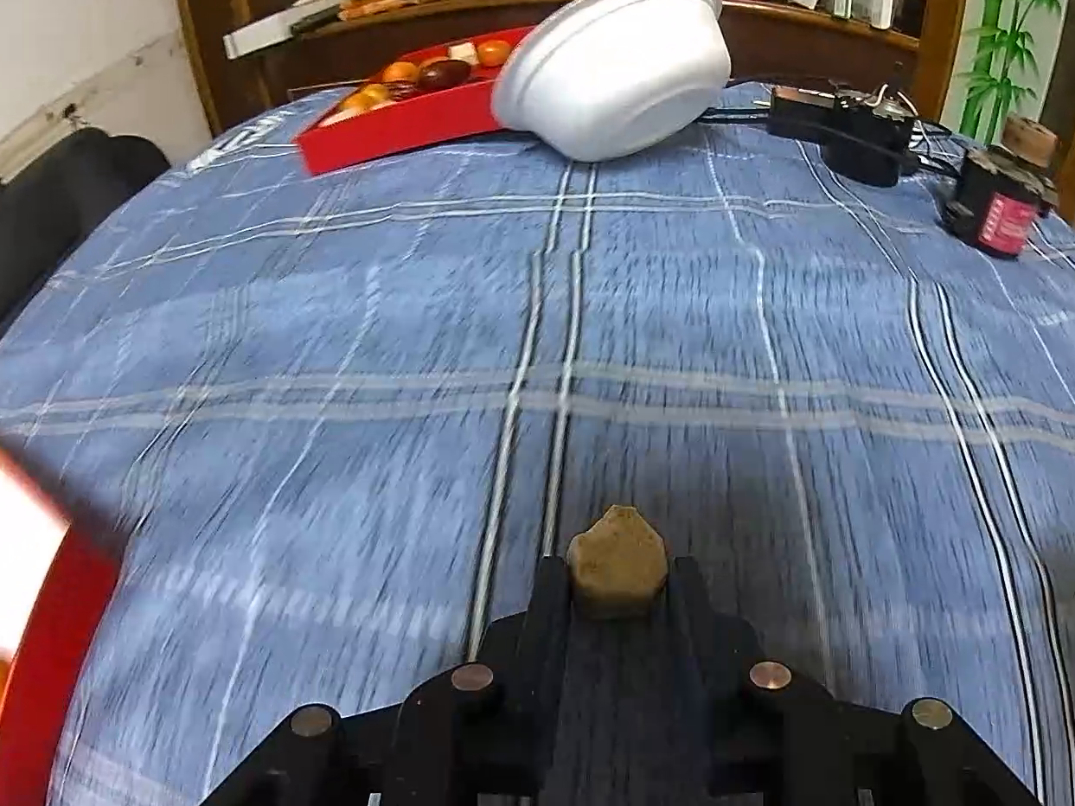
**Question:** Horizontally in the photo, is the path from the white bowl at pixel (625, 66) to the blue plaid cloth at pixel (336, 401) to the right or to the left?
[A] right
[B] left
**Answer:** B

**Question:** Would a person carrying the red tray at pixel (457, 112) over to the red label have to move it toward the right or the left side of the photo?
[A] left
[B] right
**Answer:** B

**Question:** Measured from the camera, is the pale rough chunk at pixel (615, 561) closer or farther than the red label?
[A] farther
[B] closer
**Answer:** B

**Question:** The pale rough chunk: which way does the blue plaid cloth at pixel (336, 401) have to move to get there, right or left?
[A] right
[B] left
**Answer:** A

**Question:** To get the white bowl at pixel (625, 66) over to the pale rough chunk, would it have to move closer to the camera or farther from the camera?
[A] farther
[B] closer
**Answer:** B

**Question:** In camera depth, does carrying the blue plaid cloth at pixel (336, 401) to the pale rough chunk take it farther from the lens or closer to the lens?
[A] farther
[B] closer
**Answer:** B

